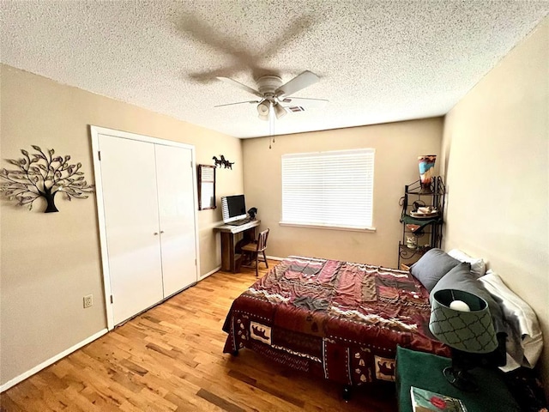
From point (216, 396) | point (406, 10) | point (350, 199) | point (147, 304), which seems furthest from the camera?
point (350, 199)

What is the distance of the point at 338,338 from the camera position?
5.22 ft

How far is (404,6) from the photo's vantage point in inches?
45.8

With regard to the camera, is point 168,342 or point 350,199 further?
point 350,199

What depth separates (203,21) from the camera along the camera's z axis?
125cm

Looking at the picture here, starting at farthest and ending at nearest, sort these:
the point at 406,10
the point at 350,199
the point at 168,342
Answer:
the point at 350,199
the point at 168,342
the point at 406,10

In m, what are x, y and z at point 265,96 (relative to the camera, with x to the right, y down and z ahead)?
(-0.08, -0.96, 1.95)

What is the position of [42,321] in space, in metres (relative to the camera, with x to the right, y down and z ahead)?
(-1.96, 0.98, 1.87)

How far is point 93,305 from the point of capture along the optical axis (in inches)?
87.8

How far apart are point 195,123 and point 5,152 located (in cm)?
203

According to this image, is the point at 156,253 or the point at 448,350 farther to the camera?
the point at 156,253

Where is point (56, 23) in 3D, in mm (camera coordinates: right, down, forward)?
(-1224, -1022, 1241)

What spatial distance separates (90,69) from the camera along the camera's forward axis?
1.73 metres

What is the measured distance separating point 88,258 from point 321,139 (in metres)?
3.56

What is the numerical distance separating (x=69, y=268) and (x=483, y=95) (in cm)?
402

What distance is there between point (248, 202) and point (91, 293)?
290cm

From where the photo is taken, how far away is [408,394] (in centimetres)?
108

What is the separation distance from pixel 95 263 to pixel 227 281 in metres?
1.79

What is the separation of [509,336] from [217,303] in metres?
2.70

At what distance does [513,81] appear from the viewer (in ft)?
5.00

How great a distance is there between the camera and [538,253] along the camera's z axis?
124cm

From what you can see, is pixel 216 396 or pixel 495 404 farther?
pixel 216 396

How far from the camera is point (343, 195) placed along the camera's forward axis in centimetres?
384
